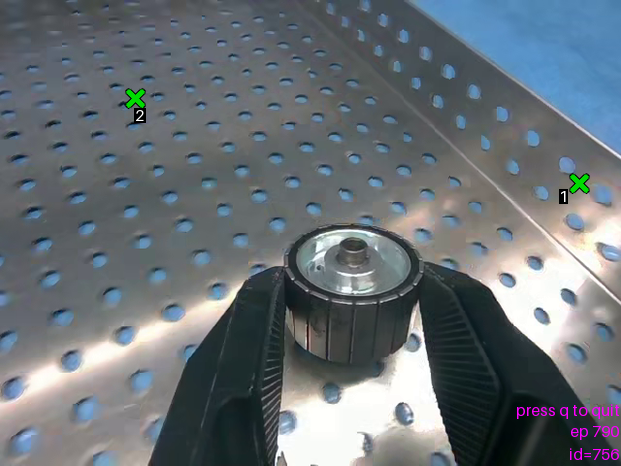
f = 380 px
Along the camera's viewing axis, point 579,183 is 148mm out.
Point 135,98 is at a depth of 196mm.
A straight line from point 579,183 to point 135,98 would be 206mm long.
